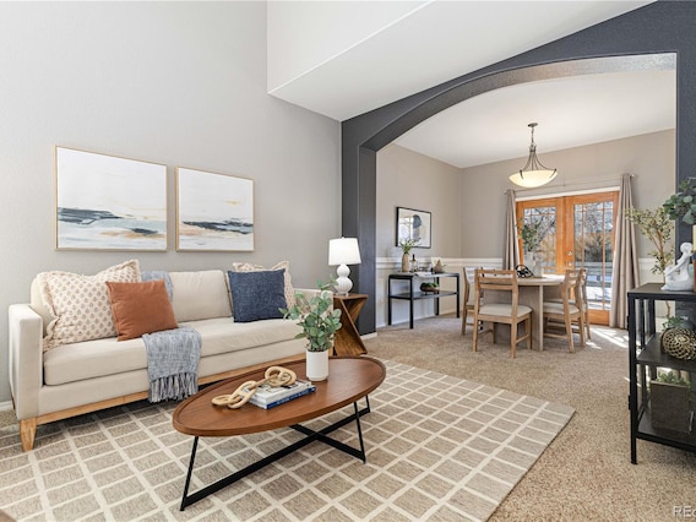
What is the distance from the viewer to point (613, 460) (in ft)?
5.70

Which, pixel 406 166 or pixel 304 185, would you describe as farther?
pixel 406 166

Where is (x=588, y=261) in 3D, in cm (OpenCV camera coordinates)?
(361, 1, 544)

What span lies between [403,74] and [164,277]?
2683 mm

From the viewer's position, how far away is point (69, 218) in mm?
2753

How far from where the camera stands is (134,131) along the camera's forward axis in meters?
3.05

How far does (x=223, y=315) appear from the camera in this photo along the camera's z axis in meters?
3.27

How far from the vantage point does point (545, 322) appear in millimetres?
4528

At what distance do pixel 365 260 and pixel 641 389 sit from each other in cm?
290

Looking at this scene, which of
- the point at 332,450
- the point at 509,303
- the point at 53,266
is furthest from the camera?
the point at 509,303

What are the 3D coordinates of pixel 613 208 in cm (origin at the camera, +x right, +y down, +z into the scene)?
(381, -75, 520)

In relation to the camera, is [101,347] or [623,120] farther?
[623,120]

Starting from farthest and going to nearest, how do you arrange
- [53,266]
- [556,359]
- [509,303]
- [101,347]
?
[509,303]
[556,359]
[53,266]
[101,347]

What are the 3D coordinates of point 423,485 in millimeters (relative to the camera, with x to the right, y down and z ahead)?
(322, 956, 1571)

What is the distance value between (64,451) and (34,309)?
995mm

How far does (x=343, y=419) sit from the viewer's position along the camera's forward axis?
211cm

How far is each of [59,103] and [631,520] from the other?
398 centimetres

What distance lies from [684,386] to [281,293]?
8.85 feet

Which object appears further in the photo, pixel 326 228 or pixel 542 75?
pixel 326 228

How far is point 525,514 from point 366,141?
3735 millimetres

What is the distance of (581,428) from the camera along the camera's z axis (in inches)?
82.1

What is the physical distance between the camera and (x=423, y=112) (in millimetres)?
3773

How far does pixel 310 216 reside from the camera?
4.26 metres
